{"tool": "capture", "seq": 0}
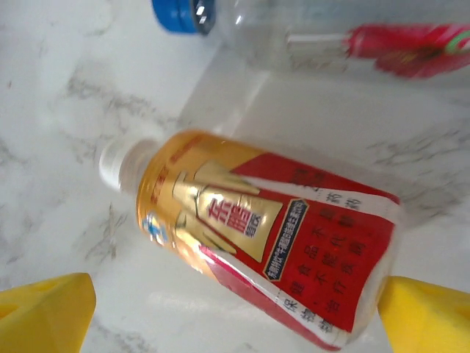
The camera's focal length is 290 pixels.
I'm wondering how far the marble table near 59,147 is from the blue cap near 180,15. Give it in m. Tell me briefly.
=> Approximately 0.127 metres.
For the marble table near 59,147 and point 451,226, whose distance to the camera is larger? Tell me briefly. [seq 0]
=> The marble table near 59,147 is deeper.
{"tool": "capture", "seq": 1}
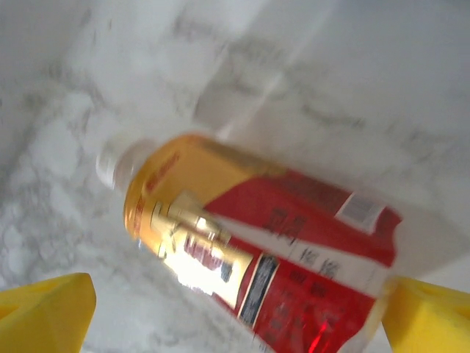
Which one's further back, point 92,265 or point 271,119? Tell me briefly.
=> Point 92,265 is further.
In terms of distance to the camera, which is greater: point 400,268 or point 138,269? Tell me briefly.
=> It's point 138,269.
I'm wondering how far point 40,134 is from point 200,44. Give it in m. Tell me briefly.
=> 0.152 metres or so.
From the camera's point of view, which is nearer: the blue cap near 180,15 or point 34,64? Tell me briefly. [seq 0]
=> Going with the blue cap near 180,15.
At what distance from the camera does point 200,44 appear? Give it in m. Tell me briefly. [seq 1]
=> I'd estimate 0.166 metres.
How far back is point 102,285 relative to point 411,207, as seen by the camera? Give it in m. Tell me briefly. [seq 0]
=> 0.048 metres, approximately.
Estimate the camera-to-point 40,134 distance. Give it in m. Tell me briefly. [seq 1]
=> Point 40,134 sits about 0.226 metres away.
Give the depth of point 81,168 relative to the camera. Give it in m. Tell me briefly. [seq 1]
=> Around 0.205 metres.
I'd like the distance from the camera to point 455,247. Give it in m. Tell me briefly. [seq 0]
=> I'd say 0.132 metres.
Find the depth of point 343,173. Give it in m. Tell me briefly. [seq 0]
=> It's roughly 0.147 metres from the lens.
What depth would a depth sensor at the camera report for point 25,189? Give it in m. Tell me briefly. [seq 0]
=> I'd estimate 0.207 metres.
